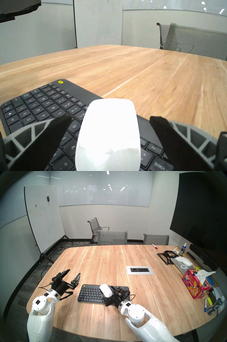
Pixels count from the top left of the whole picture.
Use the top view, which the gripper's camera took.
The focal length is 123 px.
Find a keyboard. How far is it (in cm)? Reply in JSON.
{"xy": [48, 107], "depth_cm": 17.9}
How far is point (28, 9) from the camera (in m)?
0.17
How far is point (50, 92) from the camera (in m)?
0.22
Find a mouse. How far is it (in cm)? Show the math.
Position in the image: (109, 142)
Edges: (77, 142), (140, 142)
Span in the image = 140 - 77 = 63 px
Physical span ≈ 5.6 cm
Distance = focal length · physical span / span in the image = 123 · 5.6 / 63 = 10.9 cm
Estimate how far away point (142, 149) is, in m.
0.12
